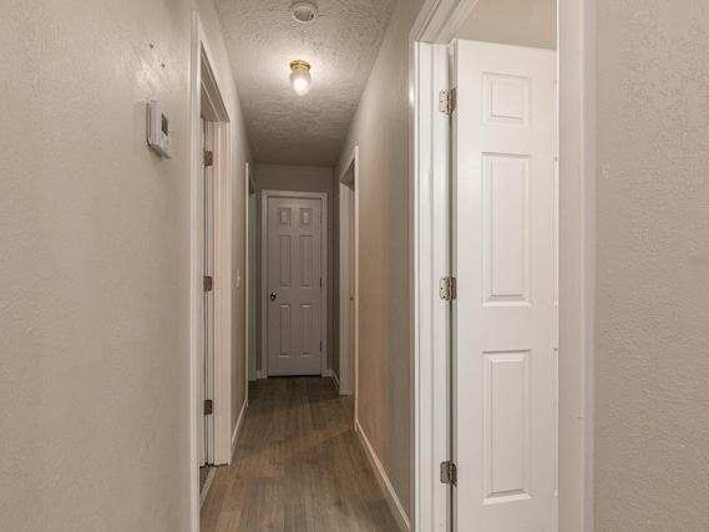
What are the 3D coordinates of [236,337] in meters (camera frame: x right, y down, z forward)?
(-0.81, 0.49, 2.78)

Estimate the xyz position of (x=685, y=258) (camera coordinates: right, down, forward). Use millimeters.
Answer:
(458, -10, 585)

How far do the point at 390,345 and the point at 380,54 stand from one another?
160cm

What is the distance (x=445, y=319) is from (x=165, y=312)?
3.36 ft

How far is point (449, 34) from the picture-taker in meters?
1.55

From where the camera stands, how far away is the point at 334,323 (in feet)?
15.0

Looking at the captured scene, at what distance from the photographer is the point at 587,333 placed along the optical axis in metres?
0.75

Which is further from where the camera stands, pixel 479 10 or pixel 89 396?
pixel 479 10

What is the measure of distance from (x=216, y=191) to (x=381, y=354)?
4.46ft

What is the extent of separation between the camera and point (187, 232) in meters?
1.44

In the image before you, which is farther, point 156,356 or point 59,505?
point 156,356

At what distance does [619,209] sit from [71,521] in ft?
3.39

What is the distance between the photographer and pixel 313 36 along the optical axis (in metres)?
2.17

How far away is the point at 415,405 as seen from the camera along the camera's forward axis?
1630 millimetres

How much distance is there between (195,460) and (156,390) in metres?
0.57

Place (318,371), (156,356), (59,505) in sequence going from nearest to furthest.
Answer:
1. (59,505)
2. (156,356)
3. (318,371)

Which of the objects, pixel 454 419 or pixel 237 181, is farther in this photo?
pixel 237 181

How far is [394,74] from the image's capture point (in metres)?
2.01

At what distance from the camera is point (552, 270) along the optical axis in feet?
5.58

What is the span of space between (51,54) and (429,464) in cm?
165

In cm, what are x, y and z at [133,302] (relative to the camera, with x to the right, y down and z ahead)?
(-51, 8, 93)

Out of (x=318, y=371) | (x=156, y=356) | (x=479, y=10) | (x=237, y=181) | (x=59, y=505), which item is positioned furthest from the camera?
(x=318, y=371)

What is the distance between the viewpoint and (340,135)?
145 inches
